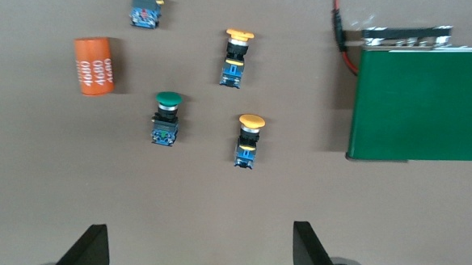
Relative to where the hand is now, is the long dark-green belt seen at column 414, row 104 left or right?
right
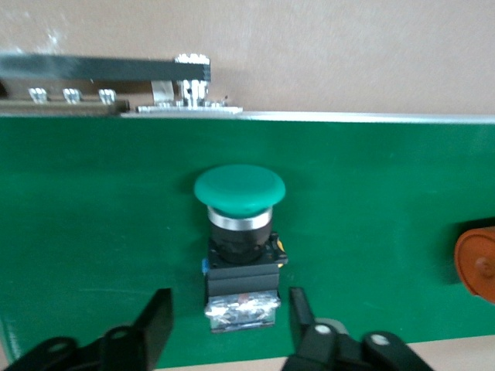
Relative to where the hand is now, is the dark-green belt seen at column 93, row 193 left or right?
left
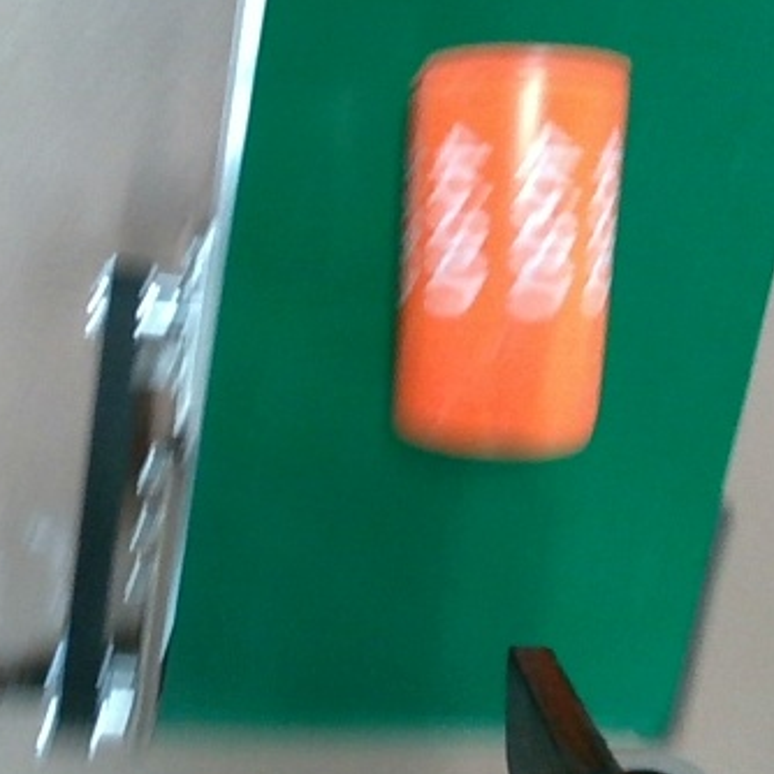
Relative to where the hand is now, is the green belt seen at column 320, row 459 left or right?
right
